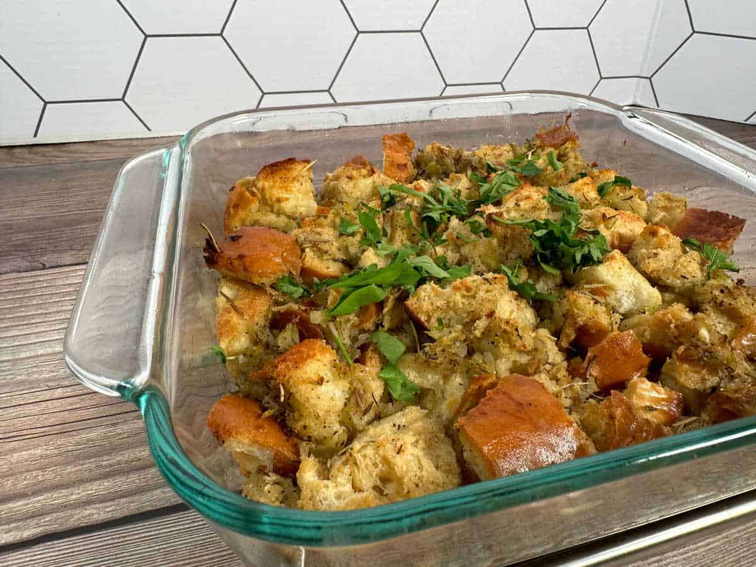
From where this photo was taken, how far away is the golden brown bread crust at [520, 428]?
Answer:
around 22.7 cm
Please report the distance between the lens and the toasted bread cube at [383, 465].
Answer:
around 23.1 cm
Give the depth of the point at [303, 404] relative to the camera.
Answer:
around 24.4 cm
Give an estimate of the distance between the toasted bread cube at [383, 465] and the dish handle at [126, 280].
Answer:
around 10.7 cm
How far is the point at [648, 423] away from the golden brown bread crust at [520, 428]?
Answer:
around 4.8 cm
